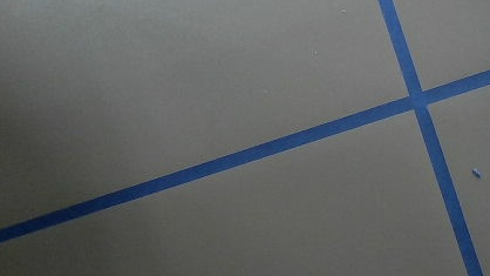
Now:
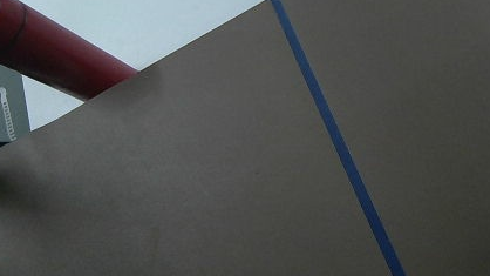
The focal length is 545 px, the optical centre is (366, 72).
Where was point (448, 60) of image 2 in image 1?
out of view
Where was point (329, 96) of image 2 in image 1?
out of view
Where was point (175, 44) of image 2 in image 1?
out of view
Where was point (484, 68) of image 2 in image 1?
out of view
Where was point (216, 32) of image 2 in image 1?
out of view
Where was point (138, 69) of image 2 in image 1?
out of view
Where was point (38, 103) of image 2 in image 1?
out of view
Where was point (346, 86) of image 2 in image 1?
out of view
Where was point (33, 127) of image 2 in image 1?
out of view
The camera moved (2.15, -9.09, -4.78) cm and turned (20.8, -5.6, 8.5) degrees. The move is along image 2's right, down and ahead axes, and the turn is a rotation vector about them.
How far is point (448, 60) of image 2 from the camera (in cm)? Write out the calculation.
Match in image 1: out of view, so can't triangulate
Estimated depth ≈ 50.2 cm
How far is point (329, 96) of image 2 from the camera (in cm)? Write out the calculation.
Match in image 1: out of view, so can't triangulate
Estimated depth ≈ 52.0 cm
